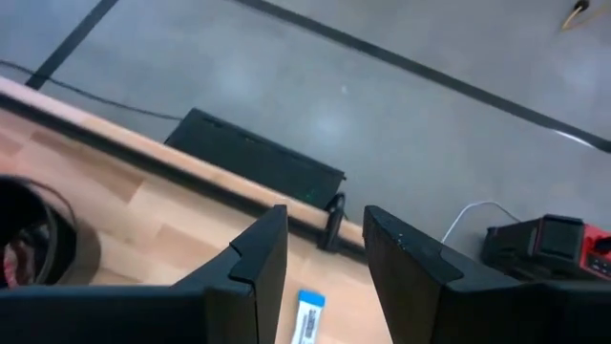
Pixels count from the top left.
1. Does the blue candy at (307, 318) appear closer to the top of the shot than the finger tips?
No.
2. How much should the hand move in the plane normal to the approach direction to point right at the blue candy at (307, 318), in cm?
It's 0.6 centimetres to the left and 24.1 centimetres down in the gripper's frame.
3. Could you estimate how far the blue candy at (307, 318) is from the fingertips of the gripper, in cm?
The blue candy at (307, 318) is 30.6 centimetres away.
